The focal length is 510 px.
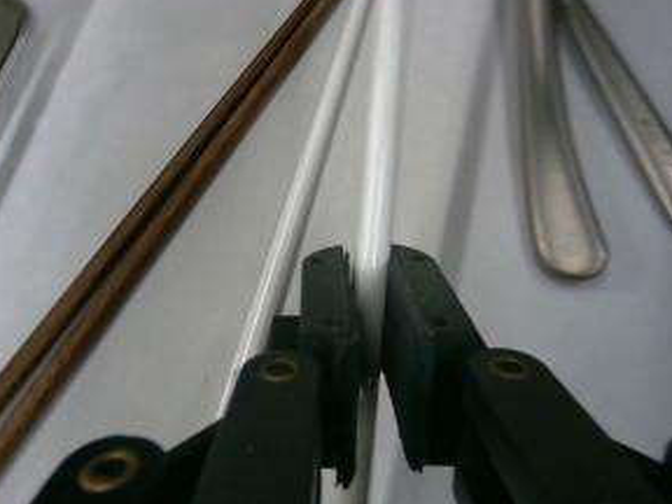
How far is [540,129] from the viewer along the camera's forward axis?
15.6cm

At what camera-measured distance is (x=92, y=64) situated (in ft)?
0.618

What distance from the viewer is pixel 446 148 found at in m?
0.163

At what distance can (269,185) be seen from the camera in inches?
6.52

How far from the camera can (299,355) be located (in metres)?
0.074

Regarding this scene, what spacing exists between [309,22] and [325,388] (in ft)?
0.481

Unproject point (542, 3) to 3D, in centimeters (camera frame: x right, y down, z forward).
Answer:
(6.8, -8.1, 16.7)

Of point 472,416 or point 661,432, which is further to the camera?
point 661,432

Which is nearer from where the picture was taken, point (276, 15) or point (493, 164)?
point (493, 164)

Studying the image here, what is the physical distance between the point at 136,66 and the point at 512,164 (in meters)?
0.138

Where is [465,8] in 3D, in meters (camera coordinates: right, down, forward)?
(0.045, -0.086, 0.178)

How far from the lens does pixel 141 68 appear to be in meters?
0.185

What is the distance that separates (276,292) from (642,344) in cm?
10.4

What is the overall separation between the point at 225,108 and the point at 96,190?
0.052 metres

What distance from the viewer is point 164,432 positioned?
0.145 metres

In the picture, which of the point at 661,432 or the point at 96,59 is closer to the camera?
the point at 661,432

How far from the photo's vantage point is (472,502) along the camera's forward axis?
0.069 m

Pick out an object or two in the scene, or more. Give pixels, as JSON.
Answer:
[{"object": "white chopstick", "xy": [376, 148]}]
